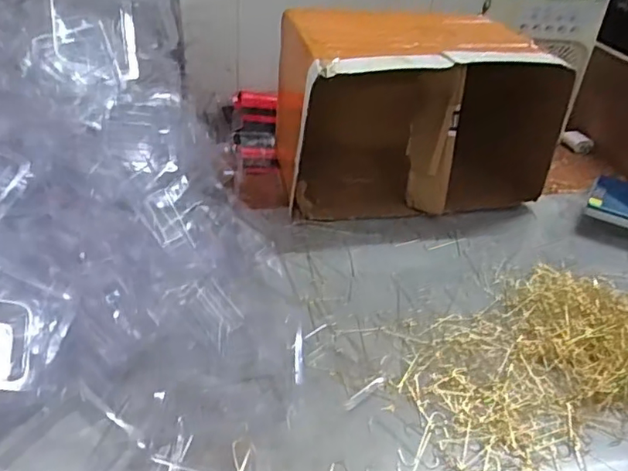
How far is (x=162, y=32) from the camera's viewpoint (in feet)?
2.497

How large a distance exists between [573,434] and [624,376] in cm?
8.7

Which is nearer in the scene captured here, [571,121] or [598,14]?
[598,14]

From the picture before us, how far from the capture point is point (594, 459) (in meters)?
0.467

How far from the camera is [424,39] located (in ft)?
2.482

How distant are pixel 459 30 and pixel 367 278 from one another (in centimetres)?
39.0

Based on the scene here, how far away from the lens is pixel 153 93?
580 mm

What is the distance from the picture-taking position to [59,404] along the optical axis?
44.9cm

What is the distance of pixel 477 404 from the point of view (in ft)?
1.642

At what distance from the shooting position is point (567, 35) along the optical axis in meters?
1.006

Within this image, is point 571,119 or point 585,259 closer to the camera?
point 585,259

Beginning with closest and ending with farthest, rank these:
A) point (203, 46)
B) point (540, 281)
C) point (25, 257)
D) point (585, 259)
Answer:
point (25, 257)
point (540, 281)
point (585, 259)
point (203, 46)

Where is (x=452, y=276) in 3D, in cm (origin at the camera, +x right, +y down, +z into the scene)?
(16.3, 4.9, 66.6)

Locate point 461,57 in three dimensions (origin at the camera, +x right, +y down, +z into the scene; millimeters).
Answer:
(176, -212, 681)

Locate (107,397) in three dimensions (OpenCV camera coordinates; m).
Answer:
(-0.174, 0.136, 0.472)

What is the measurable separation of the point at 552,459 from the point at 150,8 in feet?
2.340

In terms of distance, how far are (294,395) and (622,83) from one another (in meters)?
0.826

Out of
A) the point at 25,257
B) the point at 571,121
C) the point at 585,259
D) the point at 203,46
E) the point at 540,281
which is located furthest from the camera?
the point at 571,121

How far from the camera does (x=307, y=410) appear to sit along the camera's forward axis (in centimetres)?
48.0

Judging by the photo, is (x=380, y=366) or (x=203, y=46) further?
(x=203, y=46)

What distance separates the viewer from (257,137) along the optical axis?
0.971 meters

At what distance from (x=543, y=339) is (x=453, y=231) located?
8.92 inches

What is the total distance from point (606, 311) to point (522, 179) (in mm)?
275
